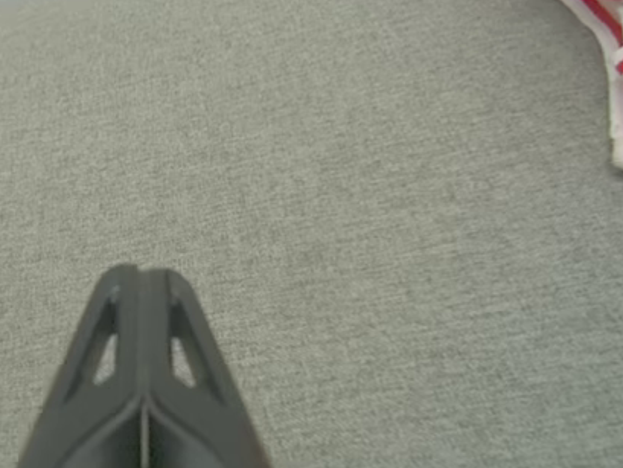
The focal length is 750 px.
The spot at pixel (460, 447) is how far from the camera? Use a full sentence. From the viewpoint of this photo, the spot at pixel (460, 447) is 176 millimetres away.
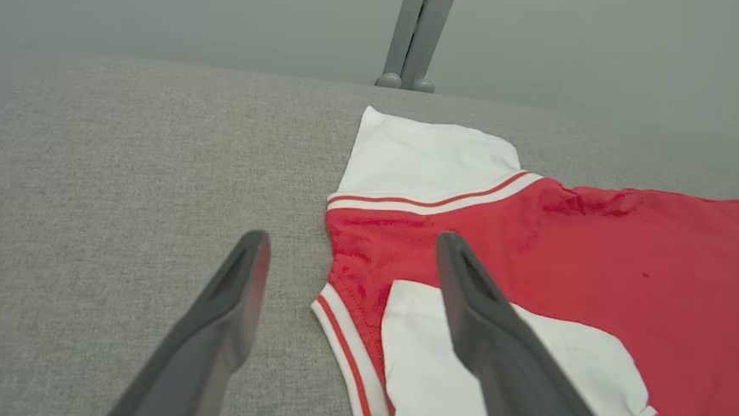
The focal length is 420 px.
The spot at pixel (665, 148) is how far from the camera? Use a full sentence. From the viewpoint of this photo, the spot at pixel (665, 148) is 447 millimetres away.
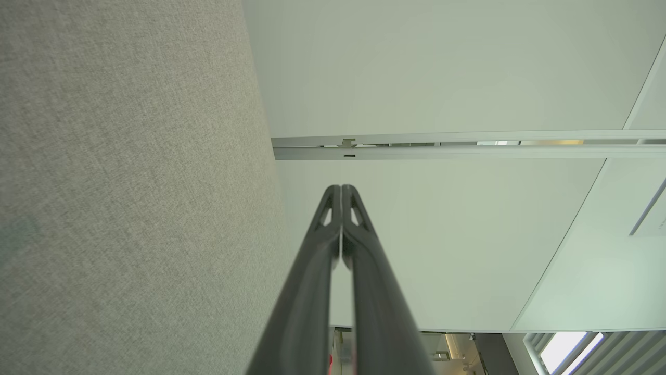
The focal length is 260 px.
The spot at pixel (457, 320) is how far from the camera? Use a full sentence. From the viewpoint of this photo, the spot at pixel (457, 320) is 1172 millimetres away.
